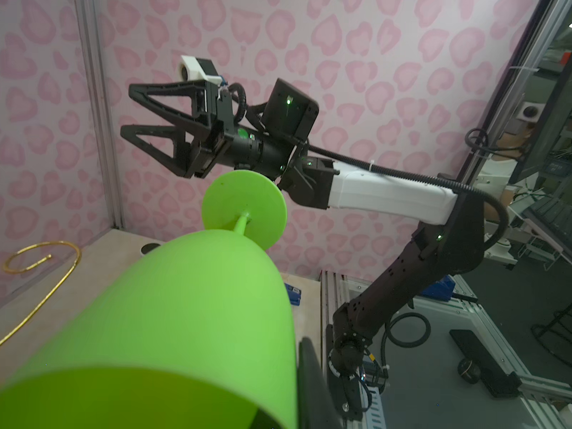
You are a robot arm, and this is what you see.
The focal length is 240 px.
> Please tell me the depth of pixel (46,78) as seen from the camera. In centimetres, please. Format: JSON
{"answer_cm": 55.7}
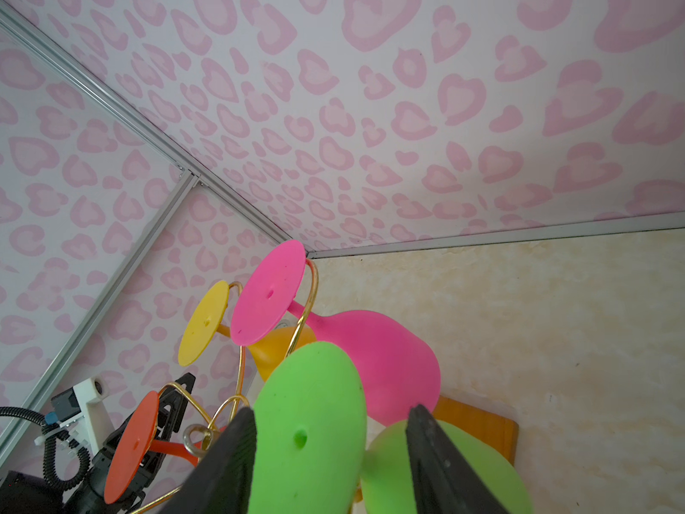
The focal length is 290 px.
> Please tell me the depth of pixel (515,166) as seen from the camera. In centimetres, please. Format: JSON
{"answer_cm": 41.4}
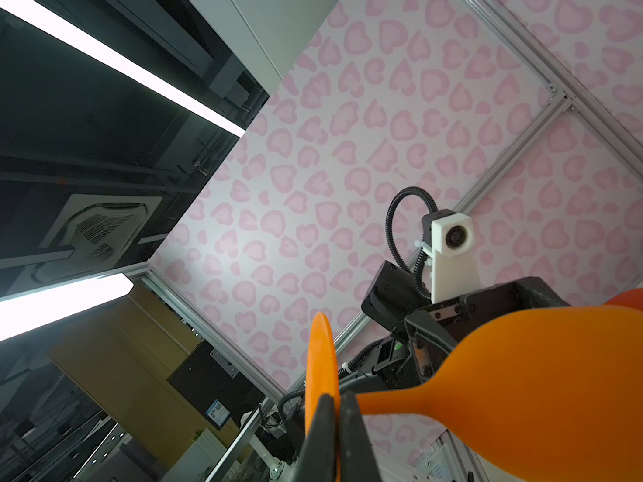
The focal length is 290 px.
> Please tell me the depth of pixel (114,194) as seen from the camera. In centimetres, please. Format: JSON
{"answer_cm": 240.9}
